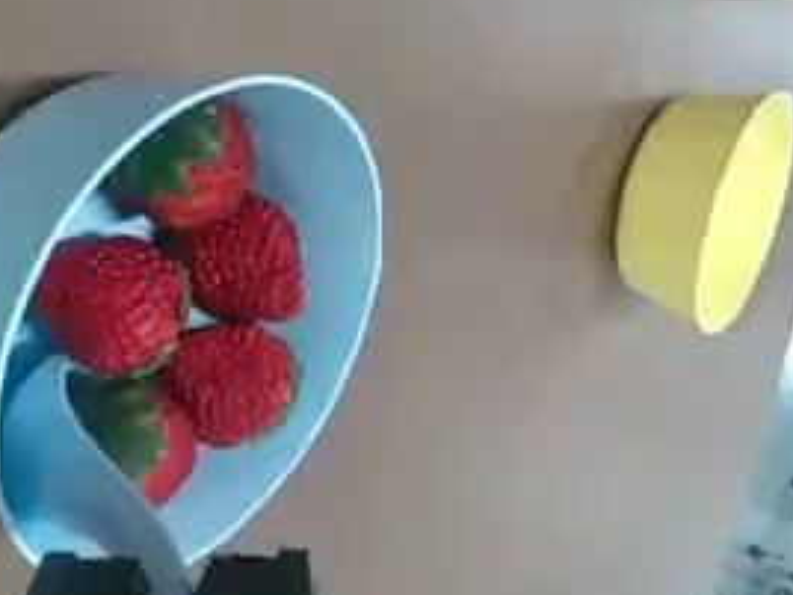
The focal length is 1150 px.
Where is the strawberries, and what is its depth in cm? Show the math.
Location: (113, 306)
Edges: (112, 238), (112, 377)
Span in the image = 377 - 238 = 139 px
Physical span: about 3.0 cm
Depth = focal length * physical span / span in the image = 1150 * 3.0 / 139 = 24.8 cm
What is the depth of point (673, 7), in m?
0.519
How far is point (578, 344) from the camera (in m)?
0.553
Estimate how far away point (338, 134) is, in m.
0.266
